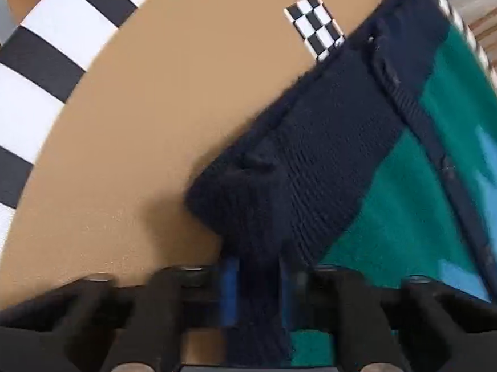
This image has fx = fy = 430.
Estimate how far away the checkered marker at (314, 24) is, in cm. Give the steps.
Actual size ≈ 3.9 cm
Endpoints: (299, 0), (330, 49)
Apparent size = √((330 − 299)² + (49 − 0)²) = 58 px
Distance = focal length × actual size / apparent size = 430 × 3.9 / 58 = 28.9 cm
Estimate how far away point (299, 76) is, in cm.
24.8
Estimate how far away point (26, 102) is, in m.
0.135
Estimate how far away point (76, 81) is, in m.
0.151
